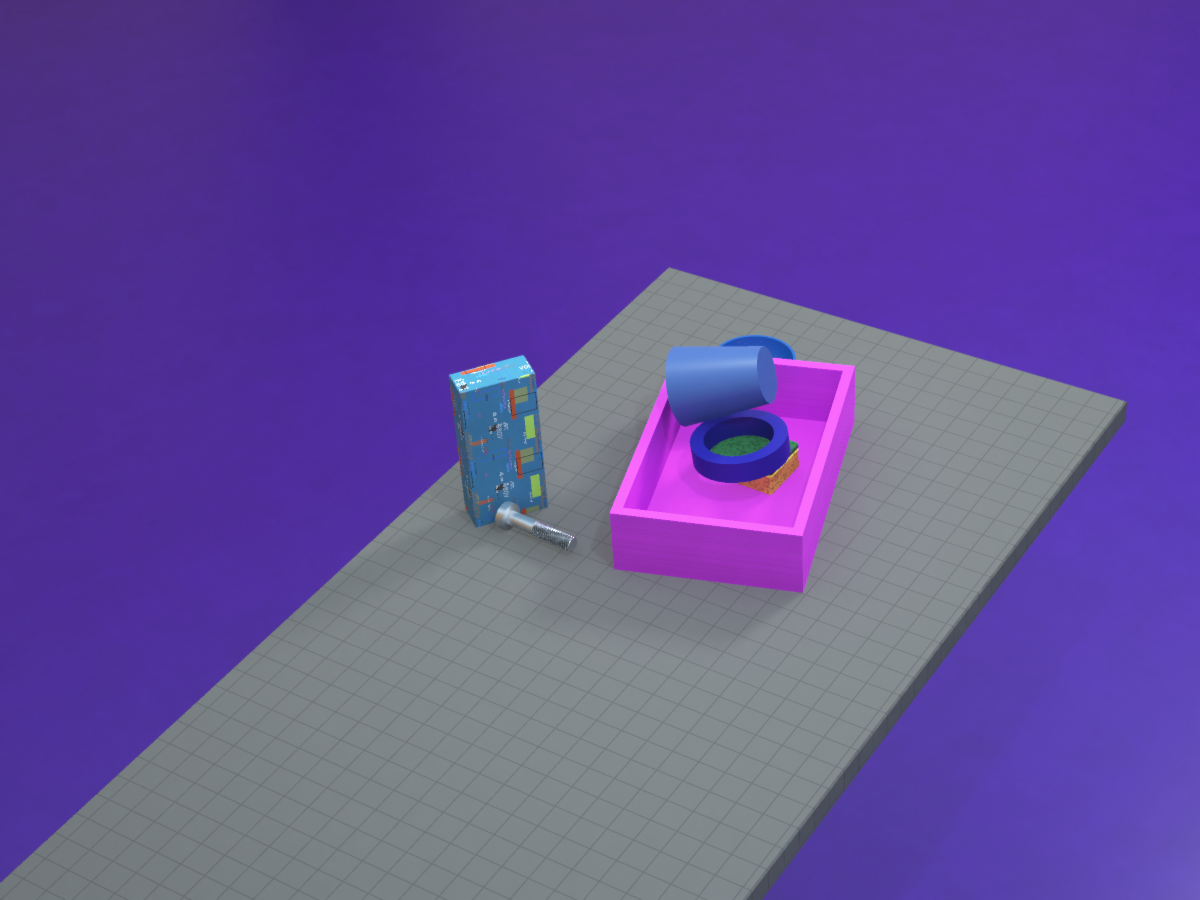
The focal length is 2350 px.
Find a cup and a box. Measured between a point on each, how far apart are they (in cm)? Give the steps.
Cup: pixel (718, 381), depth ~ 248.9 cm
Box: pixel (499, 438), depth ~ 246.4 cm
Offset in the image plane ~ 23.8 cm
Depth offset = 248.9 - 246.4 = 2.5 cm
Total distance = sqrt(offset in the image plane**2 + depth offset**2) = sqrt(23.8**2 + 2.5**2) = 23.9 cm
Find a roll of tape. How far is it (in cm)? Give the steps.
Location: (743, 463)
Opposite edges: (692, 459), (788, 435)
Size in the image = sqrt((788 - 692)**2 + (459 - 435)**2) = 99 px
Physical size ~ 10.5 cm
Distance from the camera = focal length * physical size / size in the image = 2350 * 10.5 / 99 = 249.2 cm
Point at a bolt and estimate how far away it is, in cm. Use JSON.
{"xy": [531, 526], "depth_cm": 248.3}
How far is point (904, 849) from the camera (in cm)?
295.5
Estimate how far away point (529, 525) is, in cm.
248.4
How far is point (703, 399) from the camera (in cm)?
249.8
